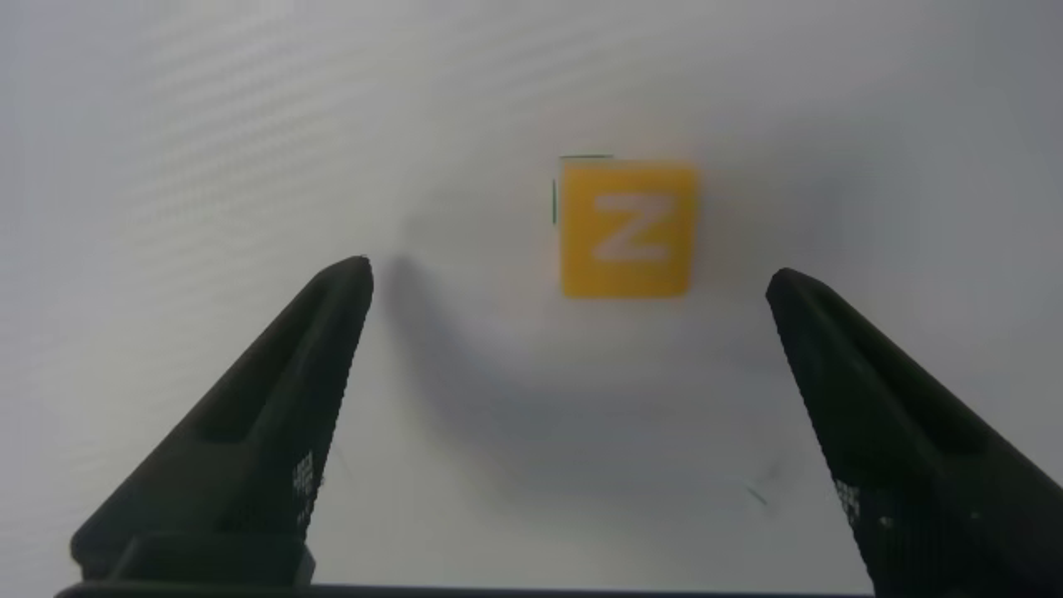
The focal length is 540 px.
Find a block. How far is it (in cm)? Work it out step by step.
Pixel: (628, 200)
Endpoints: (560, 228), (695, 228)
Size in the image = 695 - 560 = 135 px
True size ≈ 2.9 cm
Depth = focal length × true size / size in the image = 540 × 2.9 / 135 = 11.6 cm
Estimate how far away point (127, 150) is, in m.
0.12
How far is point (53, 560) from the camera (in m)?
0.17
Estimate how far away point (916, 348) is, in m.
0.15
